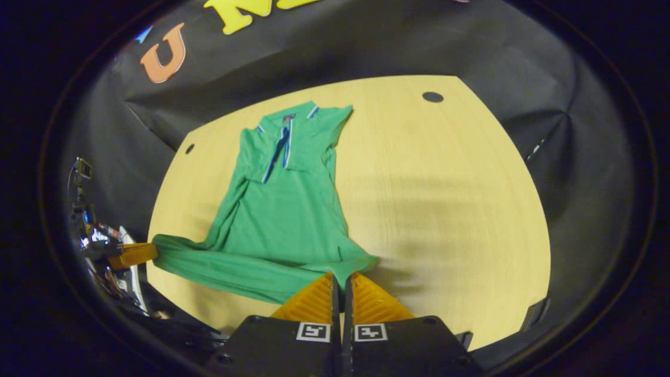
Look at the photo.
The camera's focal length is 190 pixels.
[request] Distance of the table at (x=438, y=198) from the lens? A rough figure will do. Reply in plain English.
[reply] Looking through the camera, the table at (x=438, y=198) is about 10 inches away.
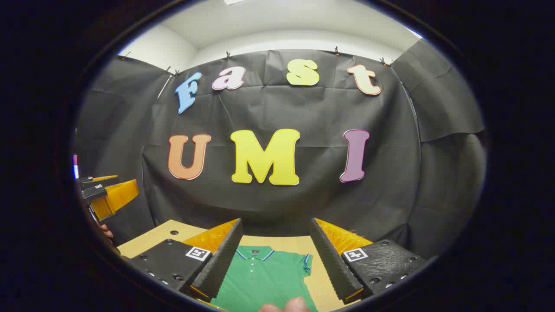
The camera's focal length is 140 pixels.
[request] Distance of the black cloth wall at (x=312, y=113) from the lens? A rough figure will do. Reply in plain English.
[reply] Looking through the camera, the black cloth wall at (x=312, y=113) is about 28 inches away.
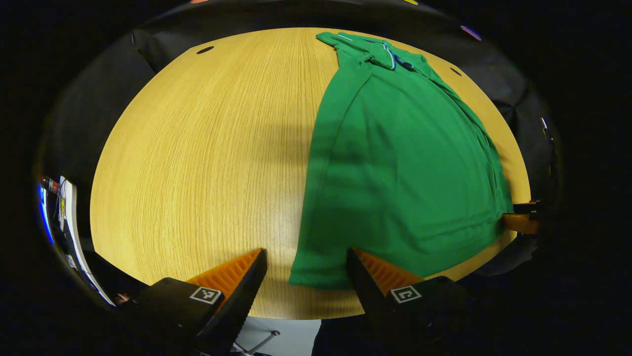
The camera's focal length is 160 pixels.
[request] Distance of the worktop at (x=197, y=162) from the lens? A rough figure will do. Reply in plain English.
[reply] Looking through the camera, the worktop at (x=197, y=162) is about 5 inches away.
